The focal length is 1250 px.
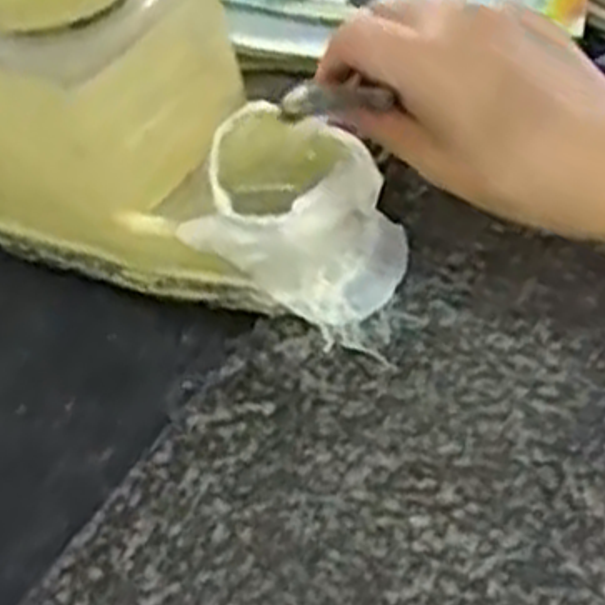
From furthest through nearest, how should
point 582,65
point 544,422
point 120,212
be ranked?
point 120,212, point 544,422, point 582,65

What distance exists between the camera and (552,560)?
1.538 feet

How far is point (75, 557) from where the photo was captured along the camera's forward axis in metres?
0.483

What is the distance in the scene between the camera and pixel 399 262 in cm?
58.1

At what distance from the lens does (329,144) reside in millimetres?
577

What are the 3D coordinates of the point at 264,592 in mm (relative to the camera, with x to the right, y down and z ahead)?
(-15, 110, 468)

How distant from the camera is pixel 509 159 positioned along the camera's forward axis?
1.476ft

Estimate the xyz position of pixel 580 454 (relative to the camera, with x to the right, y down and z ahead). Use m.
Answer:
(0.113, 0.061, 0.503)

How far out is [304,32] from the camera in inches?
24.91

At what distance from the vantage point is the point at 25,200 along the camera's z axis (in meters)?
0.599

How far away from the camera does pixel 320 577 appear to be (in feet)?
1.542

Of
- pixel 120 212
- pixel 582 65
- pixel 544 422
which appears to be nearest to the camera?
pixel 582 65

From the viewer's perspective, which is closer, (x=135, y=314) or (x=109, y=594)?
(x=109, y=594)

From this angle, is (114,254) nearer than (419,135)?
No

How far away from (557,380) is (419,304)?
75 millimetres

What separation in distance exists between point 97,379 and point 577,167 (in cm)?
24.6

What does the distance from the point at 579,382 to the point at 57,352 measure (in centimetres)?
23.8

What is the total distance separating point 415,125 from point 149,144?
14.8 centimetres

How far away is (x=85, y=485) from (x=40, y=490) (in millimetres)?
19

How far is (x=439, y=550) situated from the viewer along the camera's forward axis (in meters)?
0.475

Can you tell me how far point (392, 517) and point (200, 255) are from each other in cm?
15.2

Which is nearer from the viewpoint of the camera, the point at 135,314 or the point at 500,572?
the point at 500,572

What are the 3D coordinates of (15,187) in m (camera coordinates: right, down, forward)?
(-0.136, -0.054, 0.596)
